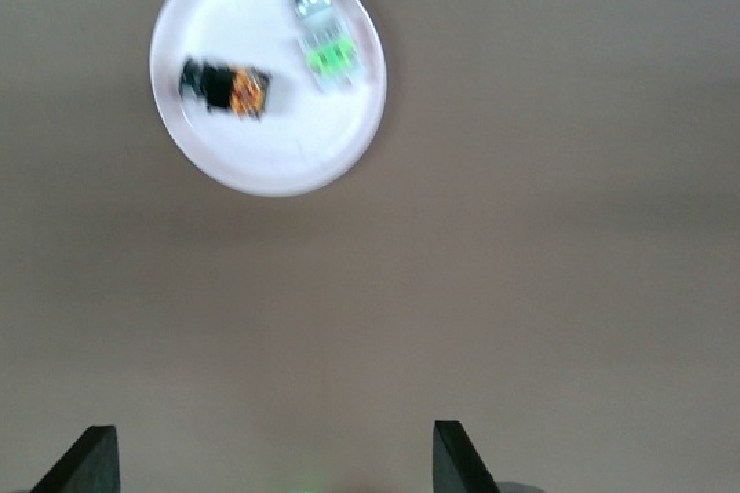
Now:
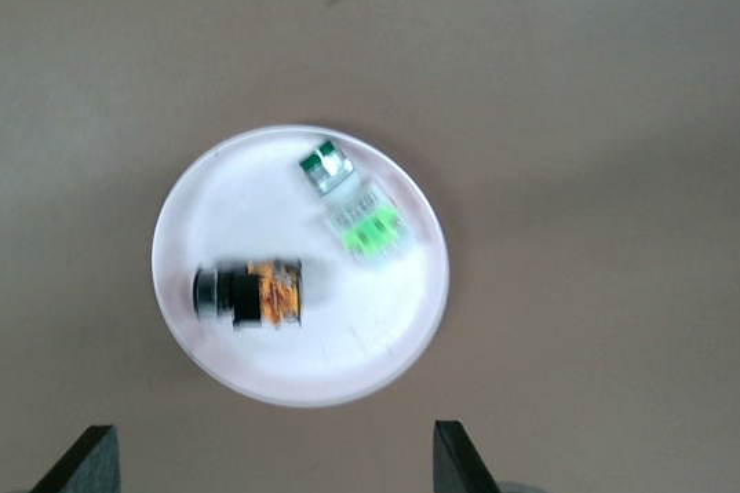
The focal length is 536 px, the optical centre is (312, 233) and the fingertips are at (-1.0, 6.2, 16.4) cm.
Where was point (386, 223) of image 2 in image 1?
[344, 53]
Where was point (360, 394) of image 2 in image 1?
[289, 193]
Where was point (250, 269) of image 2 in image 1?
[229, 67]
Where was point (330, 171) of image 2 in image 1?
out of view
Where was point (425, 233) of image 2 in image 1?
[372, 75]
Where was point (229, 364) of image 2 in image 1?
[196, 143]
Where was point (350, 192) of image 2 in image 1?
[323, 20]
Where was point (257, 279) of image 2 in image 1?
[233, 75]
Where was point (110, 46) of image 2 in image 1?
out of view
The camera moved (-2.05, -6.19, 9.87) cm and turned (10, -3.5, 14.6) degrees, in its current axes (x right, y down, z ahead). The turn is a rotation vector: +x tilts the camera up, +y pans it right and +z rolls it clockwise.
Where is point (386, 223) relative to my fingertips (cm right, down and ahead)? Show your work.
Match in image 1: (344, 53)
Lens distortion: small
Without the rotation = (344, 53) rotated by (-10, 3.5, -14.6) degrees = (342, 145)
Shift in y = 145 - 223 = -78 px
Pixels from centre = 145 - 233 = -88 px
Depth = (focal length * move down - pixels from centre * move ahead) / shift = (536 * (-6.19) - (-88) * 9.87) / (-78) = (-3317.84 - (-868.56)) / (-78) = -2449.28 / (-78) = 31.4 cm
Right of the camera = (x - centre x) * depth / focal length = (386 - 312) * 31.4 / 536 = 4.3 cm
Down from the camera = (y - centre y) * depth / focal length = (223 - 233) * 31.4 / 536 = -0.6 cm
Offset = (right, down, depth) - fingertips = (4.3, -0.6, 31.4) - (-1.0, 6.2, 16.4) = (5.3, -6.8, 15.0) cm
Between the fingers? no
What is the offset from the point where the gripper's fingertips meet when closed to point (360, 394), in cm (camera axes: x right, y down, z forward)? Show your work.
Match in image 1: (289, 193)
Lens distortion: small
Without the rotation = (289, 193) rotated by (-10, 3.5, -14.6) degrees = (324, 289)
Shift in y = 289 - 394 = -105 px
Pixels from centre = 289 - 233 = 56 px
Depth = (focal length * move down - pixels from centre * move ahead) / shift = (536 * (-6.19) - 56 * 9.87) / (-105) = (-3317.84 - 552.72) / (-105) = -3870.56 / (-105) = 36.9 cm
Right of the camera = (x - centre x) * depth / focal length = (360 - 312) * 36.9 / 536 = 3.3 cm
Down from the camera = (y - centre y) * depth / focal length = (394 - 233) * 36.9 / 536 = 11.1 cm
Offset = (right, down, depth) - fingertips = (3.3, 11.1, 36.9) - (-1.0, 6.2, 16.4) = (4.3, 4.9, 20.5) cm
Between the fingers? no
